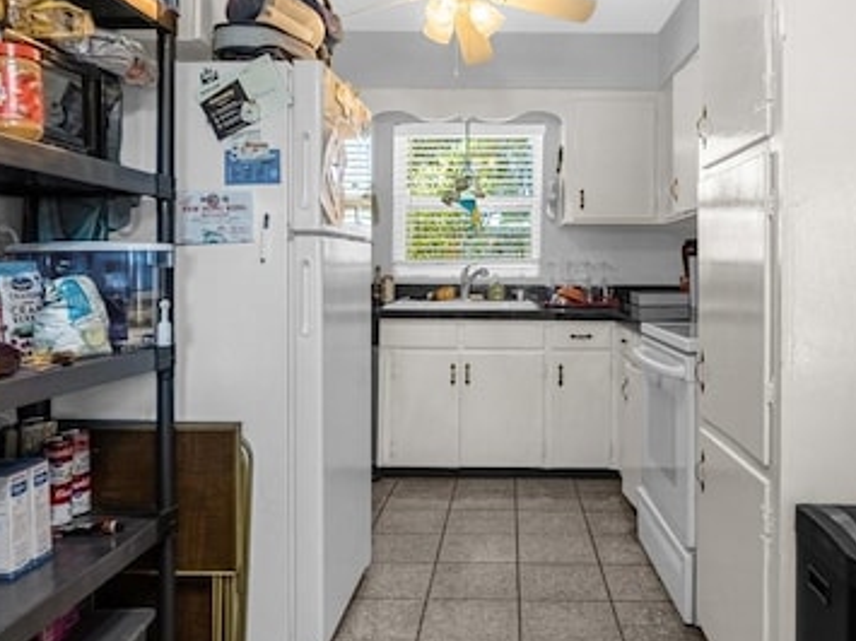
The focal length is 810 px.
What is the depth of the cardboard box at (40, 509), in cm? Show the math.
Edge pixels: (39, 457), (45, 557)
Actual size ≈ 21.9 cm
Size in the image = √((45 − 39)² + (557 − 457)²) = 100 px
Depth = focal length × actual size / size in the image = 810 × 21.9 / 100 = 177.4 cm
